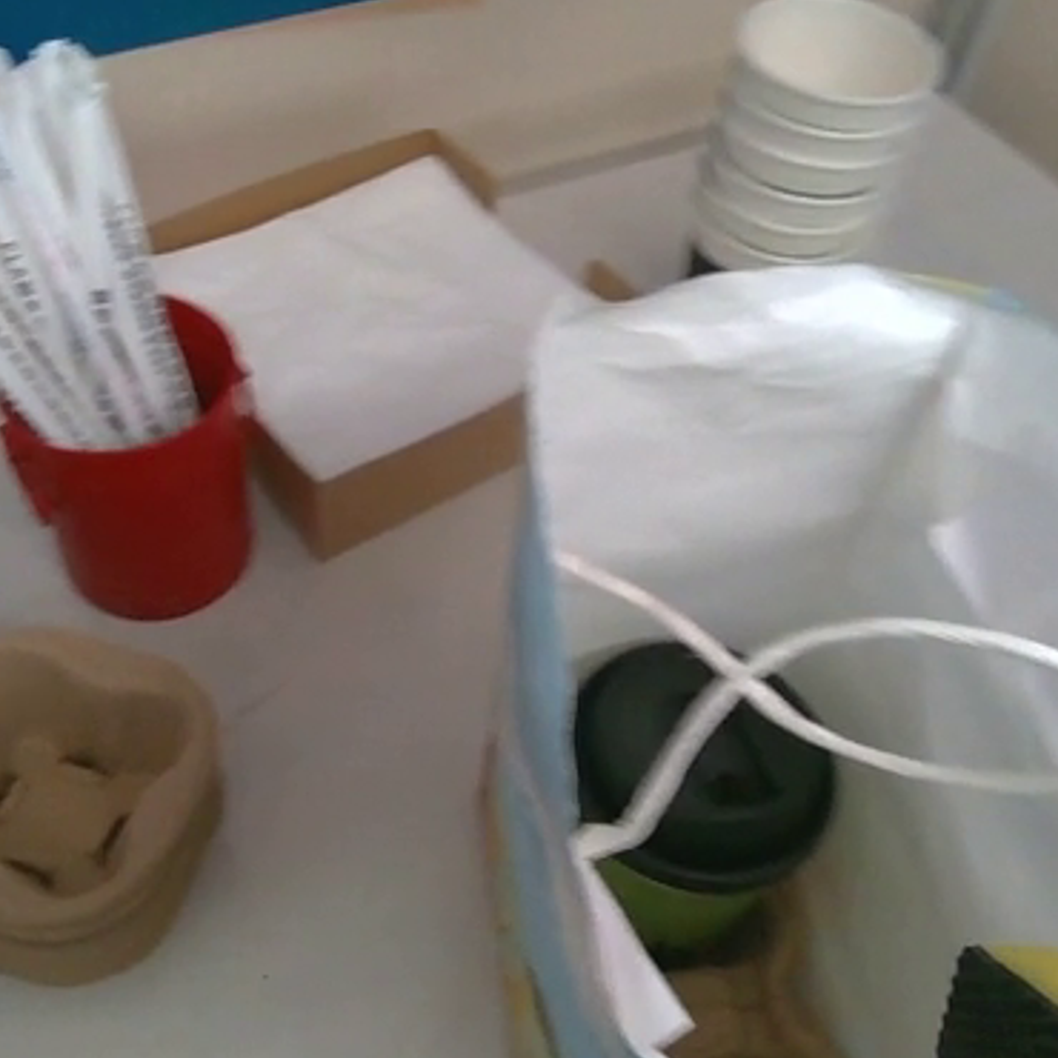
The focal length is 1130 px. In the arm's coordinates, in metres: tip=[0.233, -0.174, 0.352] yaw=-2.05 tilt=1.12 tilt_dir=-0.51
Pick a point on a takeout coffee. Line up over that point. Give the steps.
Takeout coffee: at (707, 770)
Spot straight below the gripper: below the picture
Offset right in the picture ≈ 0.097 m
Offset up in the picture ≈ 0.139 m
Picture right, in the arm's axes = (cos(yaw), sin(yaw)) = (cos(-2.05), sin(-2.05)) = (-0.461, -0.887)
Picture up, in the arm's axes = (-sin(yaw), cos(yaw)) = (0.887, -0.461)
Move = offset right × picture right + offset up × picture up = 0.097 × (-0.461, -0.887) + 0.139 × (0.887, -0.461) = (0.079, -0.150) m
New position = tip + move = (0.233, -0.174) + (0.079, -0.150) = (0.312, -0.324) m
Length of the move = √(0.079² + (-0.150)²) = 0.170 m
Lined up before the move (within 0.02 m)? 0.170 ≥ 0.02, so no
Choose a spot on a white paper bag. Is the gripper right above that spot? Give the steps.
White paper bag: at (793, 444)
Spot straight below the gripper: below the picture
Offset right in the picture ≈ 0.108 m
Offset up in the picture ≈ 0.195 m
Picture right, in the arm's axes = (cos(yaw), sin(yaw)) = (cos(-2.05), sin(-2.05)) = (-0.461, -0.887)
Picture up, in the arm's axes = (-sin(yaw), cos(yaw)) = (0.887, -0.461)
Move = offset right × picture right + offset up × picture up = 0.108 × (-0.461, -0.887) + 0.195 × (0.887, -0.461) = (0.123, -0.186) m
New position = tip + move = (0.233, -0.174) + (0.123, -0.186) = (0.356, -0.360) m
Length of the move = √(0.123² + (-0.186)²) = 0.223 m
Lined up (within 0.02 m)? 0.223 ≥ 0.02, so no
